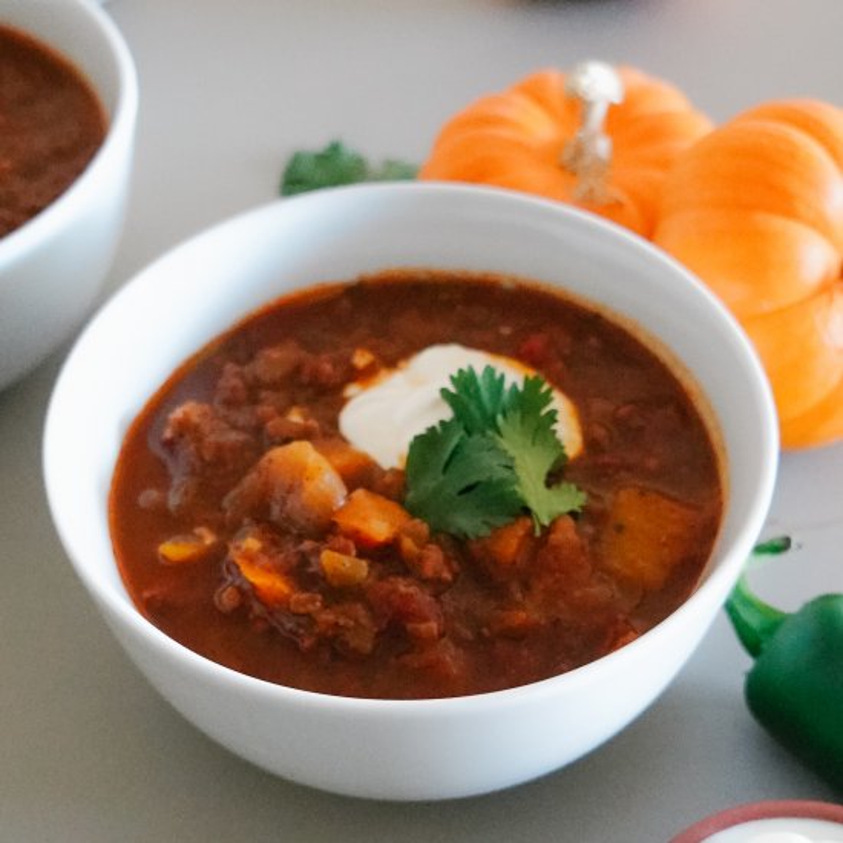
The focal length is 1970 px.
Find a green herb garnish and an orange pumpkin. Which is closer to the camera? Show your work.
Green herb garnish: at (489, 459), depth ≈ 39.5 cm
Orange pumpkin: at (547, 138), depth ≈ 49.9 cm
Compare the depths: 39.5 < 49.9
Closer to the camera: green herb garnish
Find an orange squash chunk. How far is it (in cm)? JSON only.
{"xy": [646, 537], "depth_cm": 39.3}
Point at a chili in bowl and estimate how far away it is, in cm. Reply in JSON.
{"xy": [413, 485], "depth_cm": 39.7}
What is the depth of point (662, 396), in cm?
42.3
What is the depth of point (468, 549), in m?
0.390
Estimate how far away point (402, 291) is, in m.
0.453
